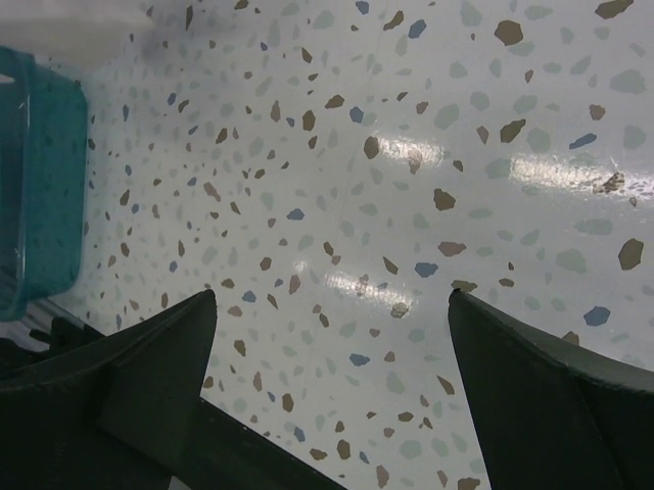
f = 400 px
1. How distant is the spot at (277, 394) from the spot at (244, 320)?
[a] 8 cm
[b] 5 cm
a
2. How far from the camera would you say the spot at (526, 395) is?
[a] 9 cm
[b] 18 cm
a
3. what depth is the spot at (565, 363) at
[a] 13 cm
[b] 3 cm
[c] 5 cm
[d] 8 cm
d
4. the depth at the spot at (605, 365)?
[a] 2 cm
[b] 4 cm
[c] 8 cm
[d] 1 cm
c
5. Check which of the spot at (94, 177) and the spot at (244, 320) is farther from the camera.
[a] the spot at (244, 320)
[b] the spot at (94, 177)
b
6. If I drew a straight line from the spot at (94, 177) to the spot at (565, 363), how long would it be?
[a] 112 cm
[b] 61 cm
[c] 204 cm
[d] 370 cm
b
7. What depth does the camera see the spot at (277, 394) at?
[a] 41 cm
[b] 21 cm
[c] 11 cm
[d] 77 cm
a
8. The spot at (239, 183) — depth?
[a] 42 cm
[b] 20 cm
a
